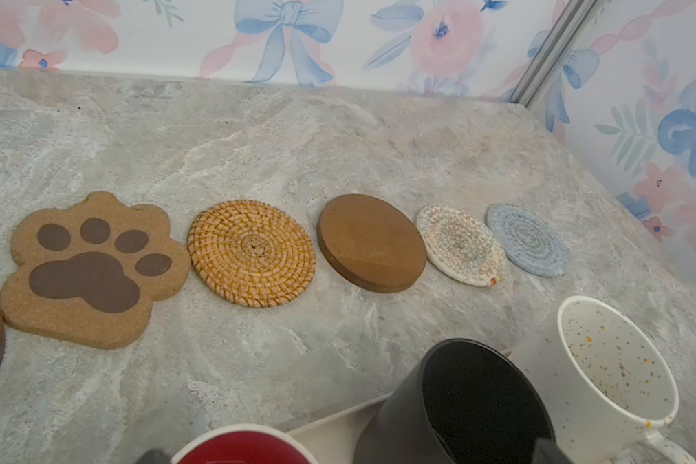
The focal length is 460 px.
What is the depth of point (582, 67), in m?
0.80
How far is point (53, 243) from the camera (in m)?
0.32
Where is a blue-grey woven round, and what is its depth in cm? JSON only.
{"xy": [527, 241], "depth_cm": 53.9}
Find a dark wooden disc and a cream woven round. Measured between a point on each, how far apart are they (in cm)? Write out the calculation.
Dark wooden disc: at (371, 243), depth ≈ 43.2 cm
Cream woven round: at (461, 245), depth ≈ 48.6 cm
Offset in the image plane ≈ 9.8 cm
Depth offset = 48.6 − 43.2 = 5.4 cm
Distance = √(offset in the image plane² + depth offset²) = √(9.8² + 5.4²) = 11.2 cm
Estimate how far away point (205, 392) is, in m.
0.30
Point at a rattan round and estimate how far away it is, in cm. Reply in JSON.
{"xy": [252, 252], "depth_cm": 38.2}
